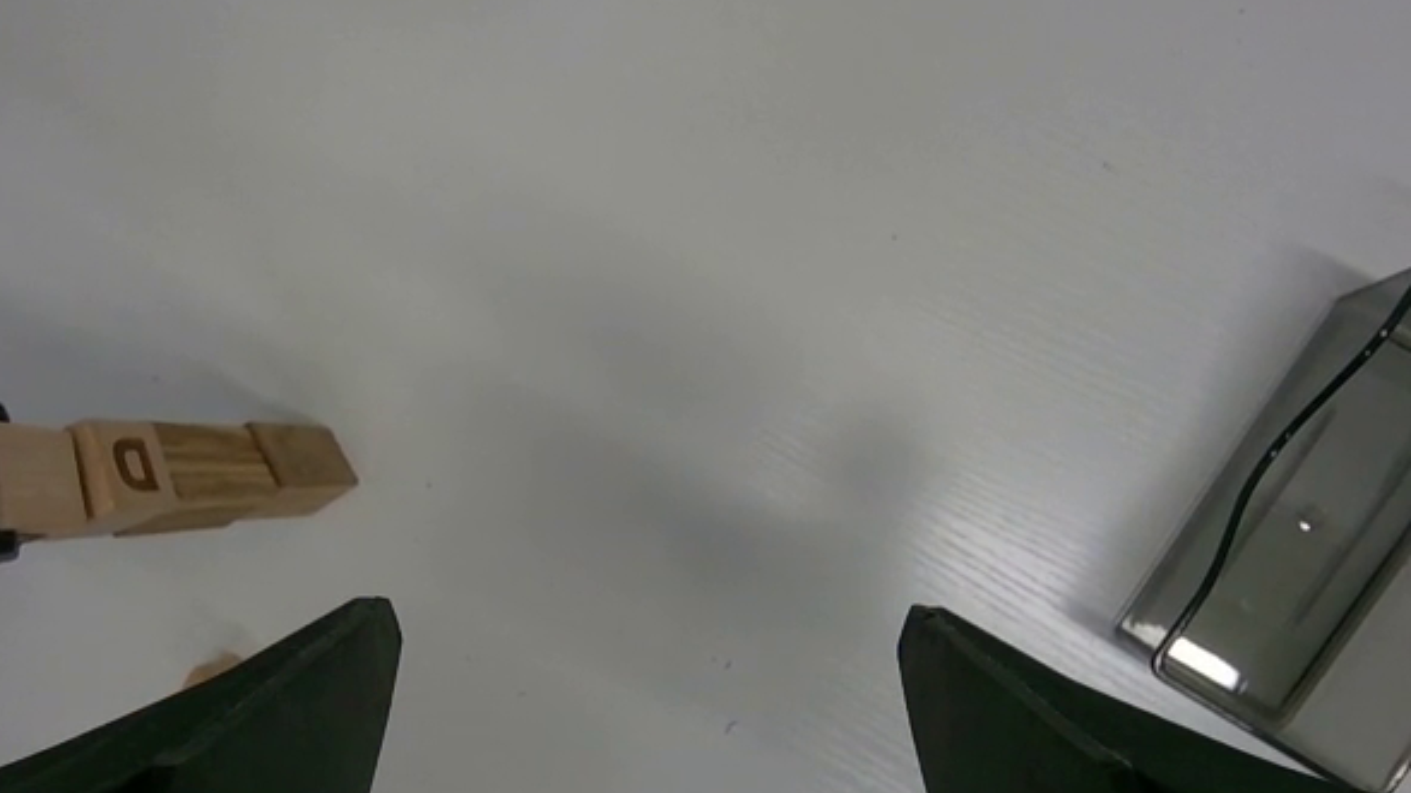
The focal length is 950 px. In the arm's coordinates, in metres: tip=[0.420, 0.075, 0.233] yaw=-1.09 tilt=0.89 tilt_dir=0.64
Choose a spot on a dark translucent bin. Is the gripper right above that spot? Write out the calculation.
Dark translucent bin: at (1292, 577)
Going straight down, the gripper lands at: (764, 553)
Gap right in the picture ≈ 0.196 m
Gap up in the picture ≈ -0.009 m
Picture right, in the arm's axes = (cos(yaw), sin(yaw)) = (cos(-1.09), sin(-1.09)) = (0.462, -0.887)
Picture up, in the arm's axes = (-sin(yaw), cos(yaw)) = (0.887, 0.462)
Move = gap right × picture right + gap up × picture up = 0.196 × (0.462, -0.887) + (-0.009) × (0.887, 0.462) = (0.083, -0.178) m
Target = tip + move = (0.420, 0.075) + (0.083, -0.178) = (0.503, -0.103) m
Distance to move = √(0.083² + (-0.178)²) = 0.196 m
Lined up (within 0.02 m)? 0.196 ≥ 0.02, so no
